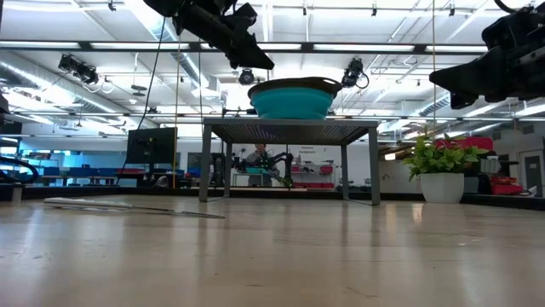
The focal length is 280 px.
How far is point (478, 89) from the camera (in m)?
0.37
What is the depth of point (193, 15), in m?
0.56
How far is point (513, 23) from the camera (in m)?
0.36
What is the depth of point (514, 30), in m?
0.36
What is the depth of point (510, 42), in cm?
37.5
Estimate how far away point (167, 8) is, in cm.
55.4
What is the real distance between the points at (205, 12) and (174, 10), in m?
0.06
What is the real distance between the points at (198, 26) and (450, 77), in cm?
46.1
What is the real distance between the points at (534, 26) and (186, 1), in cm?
58.6
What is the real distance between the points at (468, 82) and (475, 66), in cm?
2.3
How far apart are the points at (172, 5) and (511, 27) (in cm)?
55.4
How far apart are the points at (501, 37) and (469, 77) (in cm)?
7.8
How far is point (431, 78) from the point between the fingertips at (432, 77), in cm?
0.1
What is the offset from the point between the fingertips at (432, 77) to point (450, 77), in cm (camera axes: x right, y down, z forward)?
1.8, 0.3, -1.1
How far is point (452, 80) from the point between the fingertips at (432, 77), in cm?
2.6
